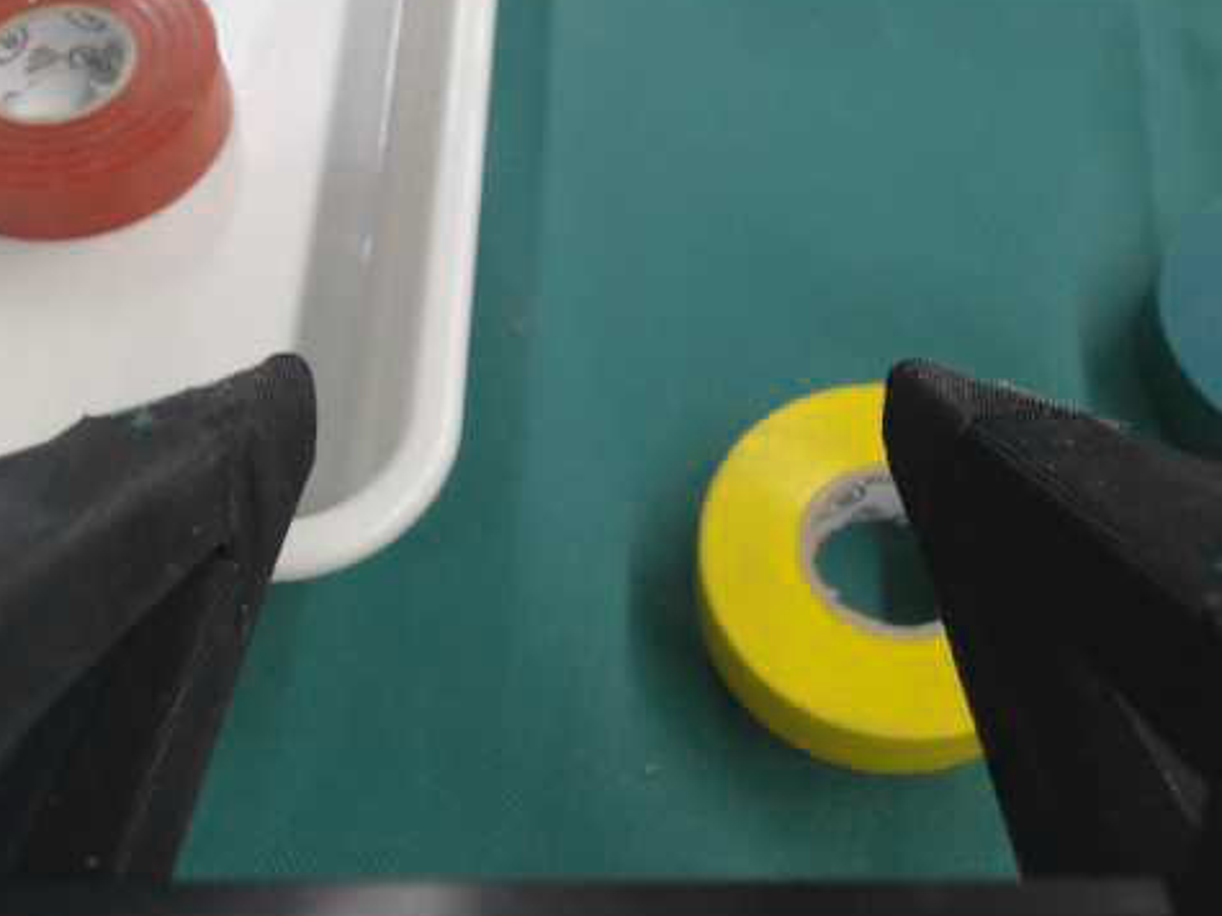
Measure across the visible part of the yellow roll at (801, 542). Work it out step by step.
True span: about 6.9 cm
Edges: (768, 418), (863, 771)
Apparent span = sqrt((863 - 768)^2 + (771 - 418)^2) = 366 px
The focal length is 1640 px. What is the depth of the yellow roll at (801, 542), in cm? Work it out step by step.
Distance = focal length * true span / apparent span = 1640 * 6.9 / 366 = 30.9 cm
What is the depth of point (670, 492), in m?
0.339
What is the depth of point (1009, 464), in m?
0.130
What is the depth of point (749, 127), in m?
0.395
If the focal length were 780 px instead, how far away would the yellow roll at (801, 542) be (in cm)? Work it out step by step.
Distance = focal length * true span / apparent span = 780 * 6.9 / 366 = 14.7 cm
